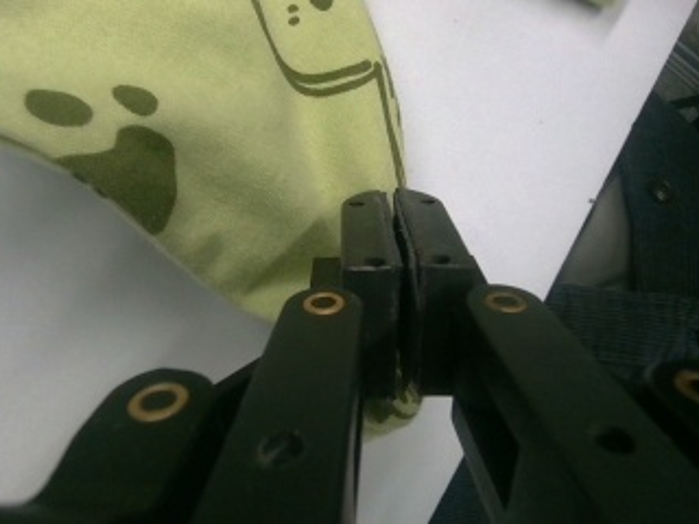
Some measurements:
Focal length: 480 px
Tell me the distance between the camera and the spot at pixel (376,75). Report lengths in cm. A rough figure will do. Format: JSON
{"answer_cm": 13}
Any idea how far the spot at pixel (363,252) is from the spot at pixel (171,57), in cm? A rough figure will do. Format: JSON
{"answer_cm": 8}
Which is the more faraway one, the spot at pixel (147,68) or the spot at pixel (291,352)? Format: JSON
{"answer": "spot at pixel (147,68)"}
Need the closer of the spot at pixel (171,57) and the spot at pixel (363,252) to the camera. Format: JSON
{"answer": "spot at pixel (363,252)"}
Tell me how far into the scene the spot at pixel (468,151) sits, measured from the camera. Report lengths in cm. A rough figure will do. Format: JSON
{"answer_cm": 15}
